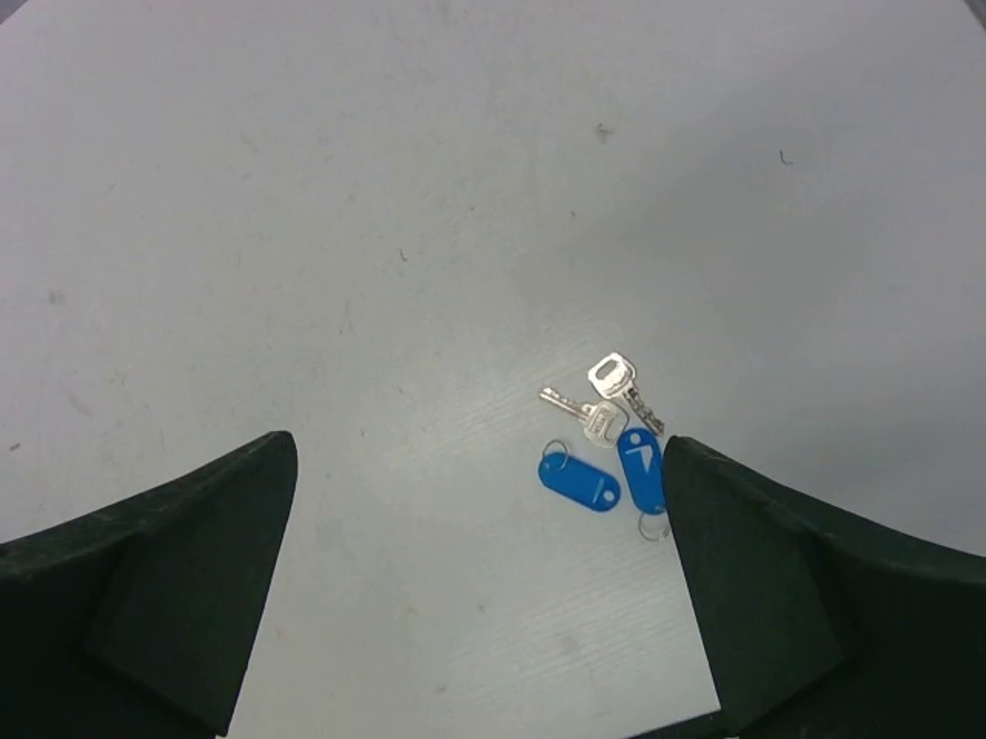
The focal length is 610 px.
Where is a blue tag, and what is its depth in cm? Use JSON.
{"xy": [638, 447], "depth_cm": 33.6}
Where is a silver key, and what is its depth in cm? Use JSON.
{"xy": [604, 419], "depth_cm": 34.4}
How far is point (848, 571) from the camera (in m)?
0.074
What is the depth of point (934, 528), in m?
0.291
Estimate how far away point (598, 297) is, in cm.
34.9
